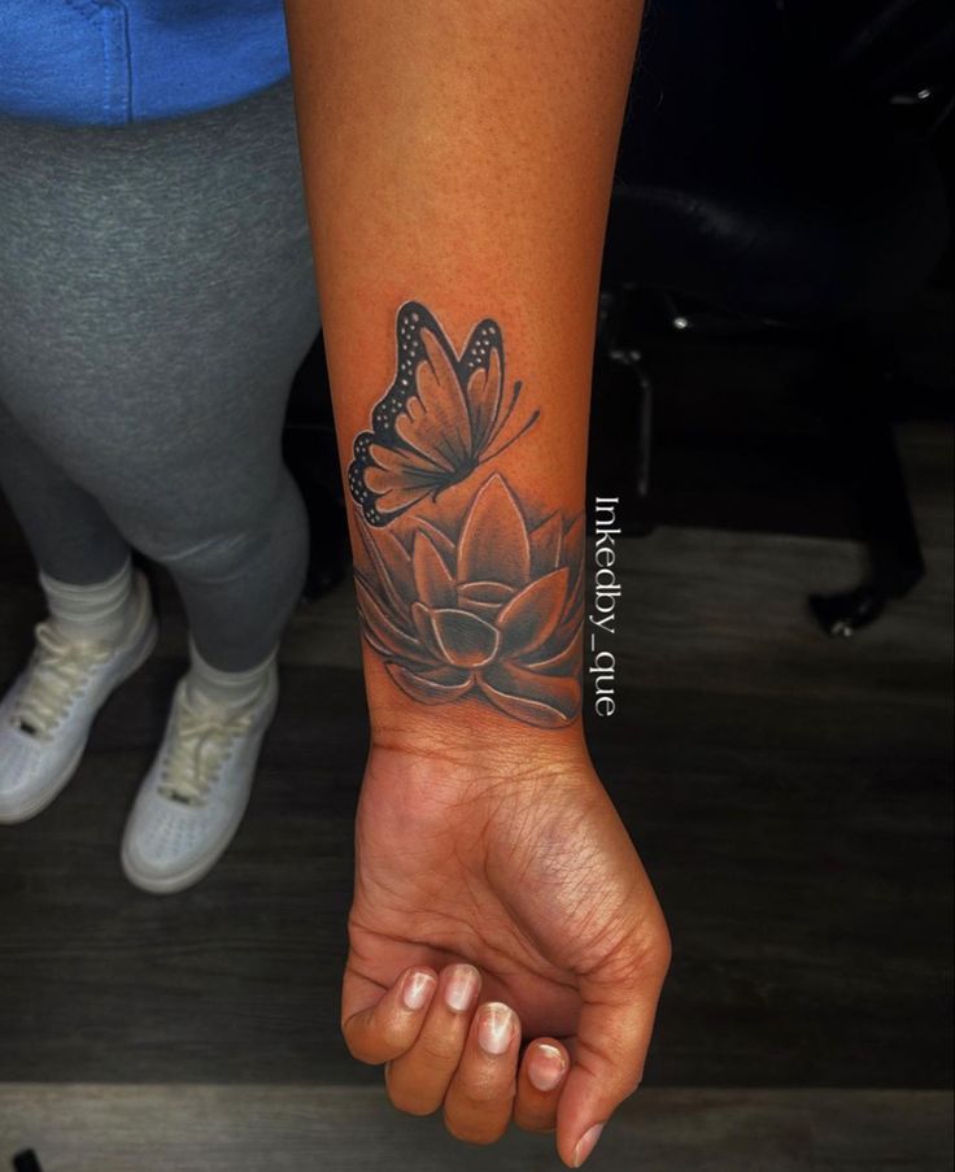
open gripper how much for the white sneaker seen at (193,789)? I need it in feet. About 0.3 feet
